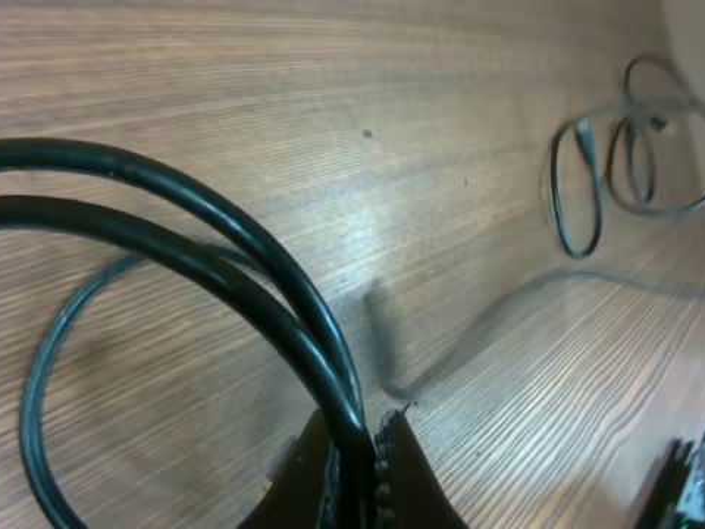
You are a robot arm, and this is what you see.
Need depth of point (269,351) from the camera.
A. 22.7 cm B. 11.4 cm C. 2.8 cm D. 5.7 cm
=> A. 22.7 cm
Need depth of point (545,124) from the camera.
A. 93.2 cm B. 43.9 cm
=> B. 43.9 cm
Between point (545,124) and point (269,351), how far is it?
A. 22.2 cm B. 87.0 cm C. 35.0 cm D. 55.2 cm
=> C. 35.0 cm
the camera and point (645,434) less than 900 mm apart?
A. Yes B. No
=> A. Yes
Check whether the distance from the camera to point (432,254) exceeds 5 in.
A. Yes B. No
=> A. Yes
